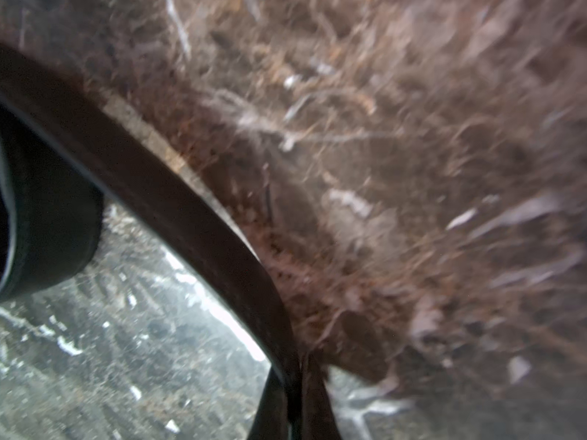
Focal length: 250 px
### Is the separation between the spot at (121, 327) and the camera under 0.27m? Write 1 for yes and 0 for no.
1

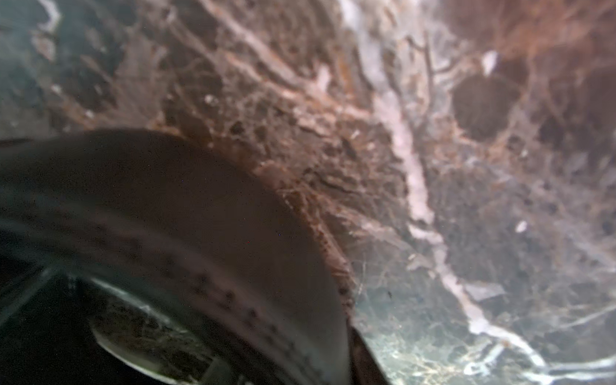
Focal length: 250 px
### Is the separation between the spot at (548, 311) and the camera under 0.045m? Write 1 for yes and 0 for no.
0

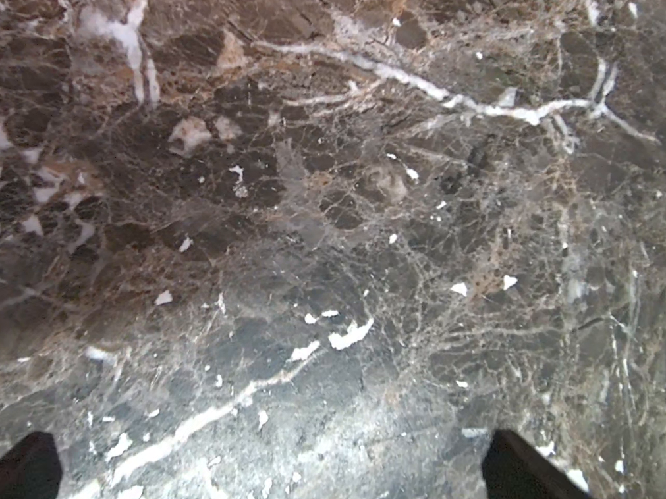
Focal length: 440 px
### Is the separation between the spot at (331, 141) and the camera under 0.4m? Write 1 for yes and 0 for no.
1

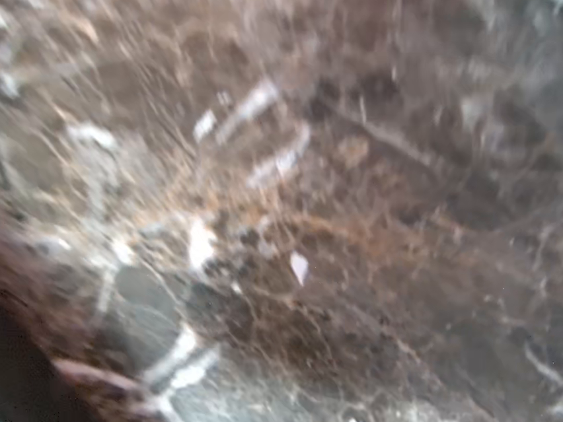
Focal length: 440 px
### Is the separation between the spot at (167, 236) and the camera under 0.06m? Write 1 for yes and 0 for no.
0

